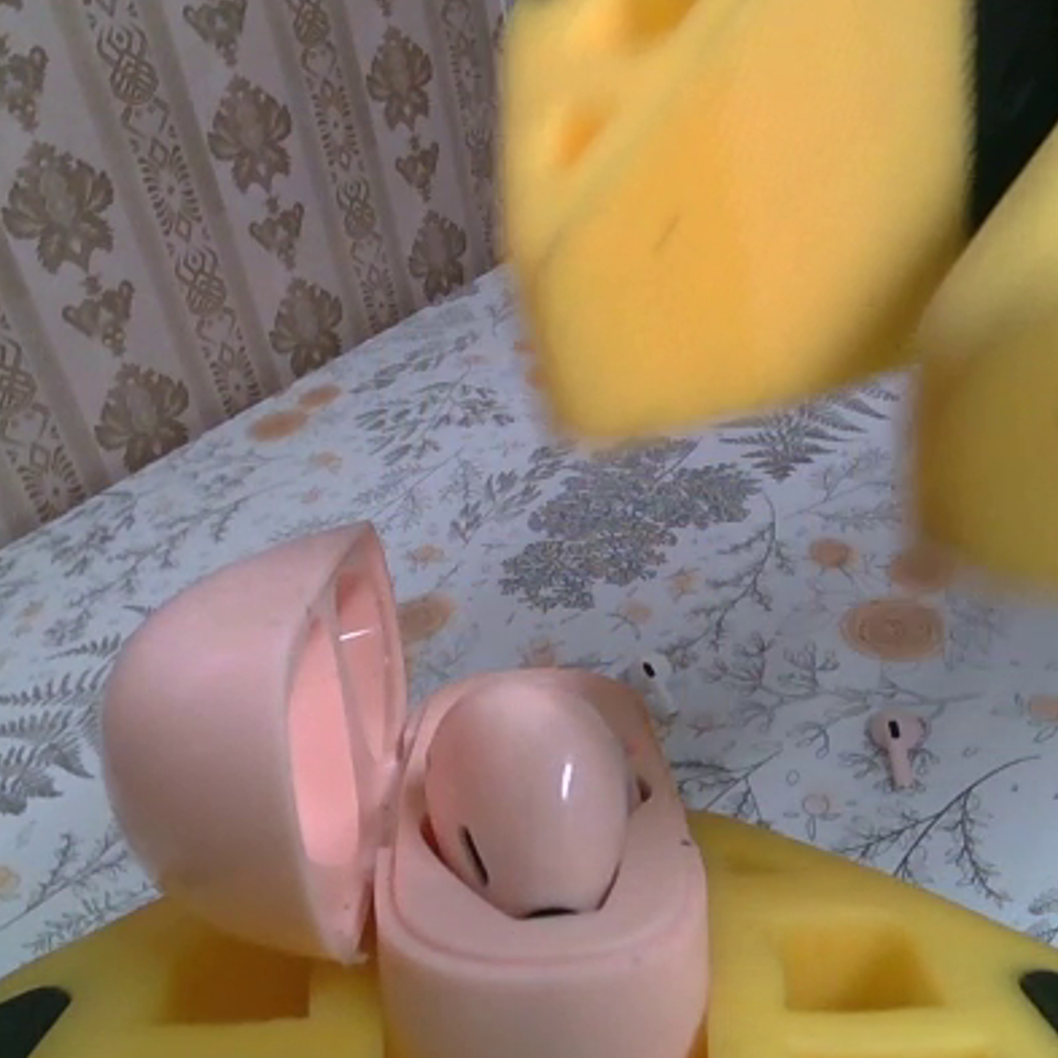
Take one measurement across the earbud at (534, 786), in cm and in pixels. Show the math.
Actual size ≈ 1.5 cm
Endpoints: (534, 674), (534, 916)
Size in the image = 916 − 674 = 242 px
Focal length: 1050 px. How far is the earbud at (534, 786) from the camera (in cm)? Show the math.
Depth = focal length × actual size / size in the image = 1050 × 1.5 / 242 = 6.5 cm
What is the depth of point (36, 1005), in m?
0.06
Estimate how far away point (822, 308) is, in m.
0.09
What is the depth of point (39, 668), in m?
0.49
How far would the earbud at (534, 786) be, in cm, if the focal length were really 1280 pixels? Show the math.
Depth = focal length × actual size / size in the image = 1280 × 1.5 / 242 = 7.9 cm
